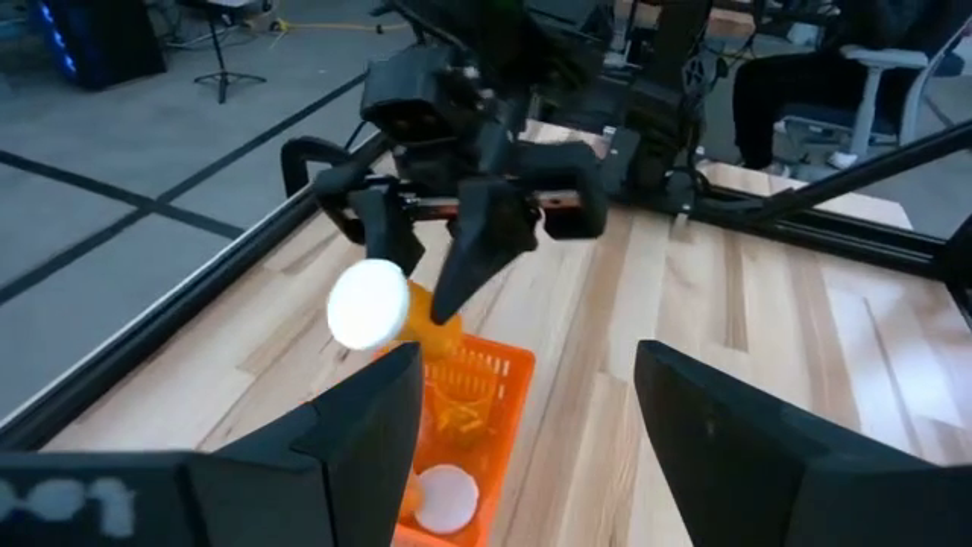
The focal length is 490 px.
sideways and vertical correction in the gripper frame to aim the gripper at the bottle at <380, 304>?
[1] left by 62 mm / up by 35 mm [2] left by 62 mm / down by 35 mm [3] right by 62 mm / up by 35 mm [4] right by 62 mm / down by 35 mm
2
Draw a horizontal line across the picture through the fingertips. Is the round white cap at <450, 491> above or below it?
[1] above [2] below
2
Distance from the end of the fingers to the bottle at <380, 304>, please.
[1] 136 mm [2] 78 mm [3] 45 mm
1
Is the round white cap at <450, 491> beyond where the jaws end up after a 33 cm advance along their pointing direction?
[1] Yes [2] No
2
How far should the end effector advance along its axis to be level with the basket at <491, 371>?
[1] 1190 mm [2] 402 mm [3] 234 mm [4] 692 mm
3
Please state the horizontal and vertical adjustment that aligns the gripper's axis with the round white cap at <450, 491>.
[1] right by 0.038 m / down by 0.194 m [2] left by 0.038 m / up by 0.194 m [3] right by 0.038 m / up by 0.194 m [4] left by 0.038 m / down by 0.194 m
4
